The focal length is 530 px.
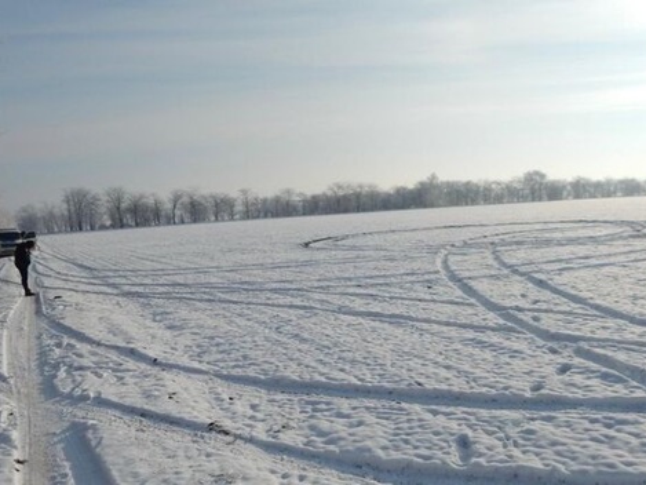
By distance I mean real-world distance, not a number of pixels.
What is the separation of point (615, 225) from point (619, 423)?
36.6 meters

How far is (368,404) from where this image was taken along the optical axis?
25.2 ft

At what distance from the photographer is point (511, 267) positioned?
65.5 ft

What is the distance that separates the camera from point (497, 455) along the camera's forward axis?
19.0 ft

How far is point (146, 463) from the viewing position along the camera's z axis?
20.2 ft

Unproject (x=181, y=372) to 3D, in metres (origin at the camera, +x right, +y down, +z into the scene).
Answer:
(-2.54, 2.34, 9.71)

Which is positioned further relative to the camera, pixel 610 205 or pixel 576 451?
pixel 610 205

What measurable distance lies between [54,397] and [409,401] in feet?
18.2

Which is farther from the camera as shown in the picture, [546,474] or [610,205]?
[610,205]

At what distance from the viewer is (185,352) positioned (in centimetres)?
1116

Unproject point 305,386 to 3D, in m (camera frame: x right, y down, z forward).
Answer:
(-0.28, 2.32, 8.60)

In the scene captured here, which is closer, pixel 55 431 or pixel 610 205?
pixel 55 431

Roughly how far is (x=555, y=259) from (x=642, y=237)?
10439mm

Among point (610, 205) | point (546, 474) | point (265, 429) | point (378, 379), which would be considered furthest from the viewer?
point (610, 205)

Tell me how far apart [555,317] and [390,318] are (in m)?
3.77

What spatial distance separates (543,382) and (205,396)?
16.9 ft

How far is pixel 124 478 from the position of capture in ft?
19.0

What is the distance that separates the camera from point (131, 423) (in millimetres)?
7420

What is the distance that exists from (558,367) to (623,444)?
271 centimetres

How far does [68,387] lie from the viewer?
9.00 m

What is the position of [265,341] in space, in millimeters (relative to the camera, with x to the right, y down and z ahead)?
(-1250, 2141, 11661)

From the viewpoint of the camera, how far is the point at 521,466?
5.51 meters

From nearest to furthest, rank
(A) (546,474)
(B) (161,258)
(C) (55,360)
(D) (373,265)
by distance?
(A) (546,474) → (C) (55,360) → (D) (373,265) → (B) (161,258)
